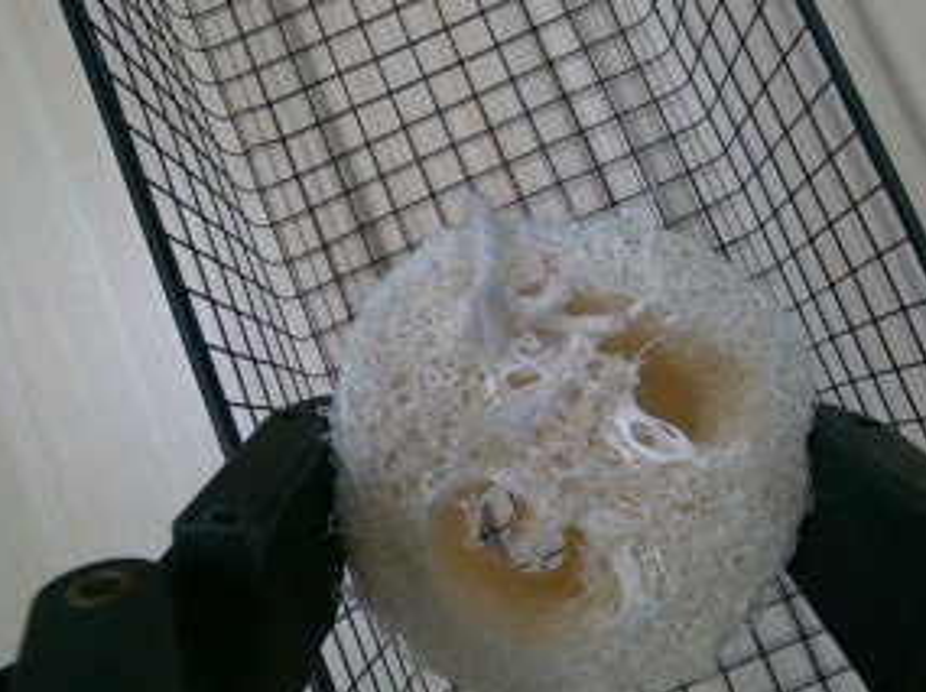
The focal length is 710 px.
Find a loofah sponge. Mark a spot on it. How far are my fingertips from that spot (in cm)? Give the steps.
Where the fingertips would meet: pixel (551, 444), depth ≈ 11.2 cm
Loofah sponge: pixel (570, 410), depth ≈ 7.0 cm
Ahead = object depth - fingertip depth = 7.0 - 11.2 = -4.2 cm
Right of the fingertips ≈ -0.2 cm
Down from the fingertips ≈ -0.6 cm
Straight-line distance = √(ahead² + right² + down²) = √((-4.2)² + (-0.2)² + (-0.6)²) = 4.2 cm
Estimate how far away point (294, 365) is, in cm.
22.6
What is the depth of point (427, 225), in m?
0.23
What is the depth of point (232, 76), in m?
0.23
